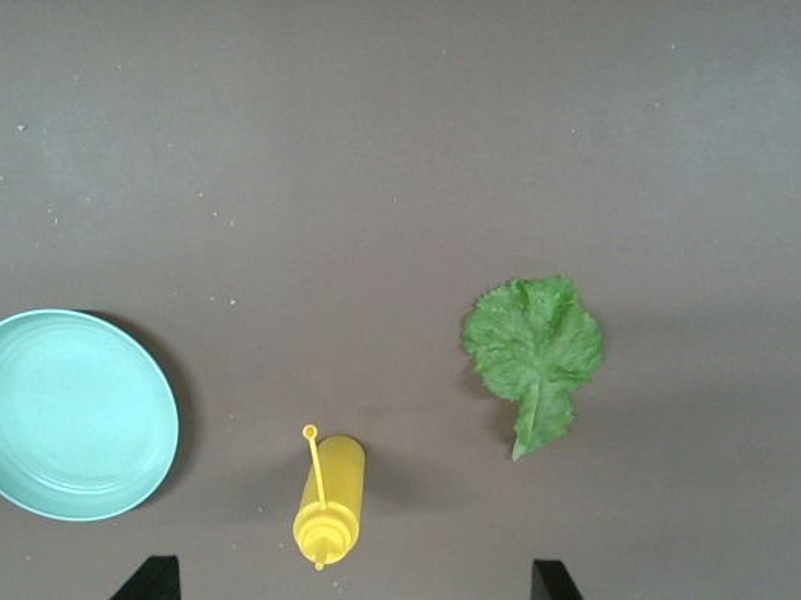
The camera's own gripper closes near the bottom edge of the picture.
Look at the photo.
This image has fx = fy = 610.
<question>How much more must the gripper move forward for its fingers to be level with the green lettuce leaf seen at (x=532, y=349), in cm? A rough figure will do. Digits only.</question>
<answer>38</answer>
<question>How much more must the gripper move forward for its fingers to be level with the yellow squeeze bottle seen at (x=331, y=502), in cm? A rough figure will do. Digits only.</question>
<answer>27</answer>
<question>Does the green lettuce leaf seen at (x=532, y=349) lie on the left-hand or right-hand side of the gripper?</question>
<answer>right</answer>
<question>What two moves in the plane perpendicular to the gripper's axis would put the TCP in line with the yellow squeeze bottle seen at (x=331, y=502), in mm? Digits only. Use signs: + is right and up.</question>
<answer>[-38, -78]</answer>
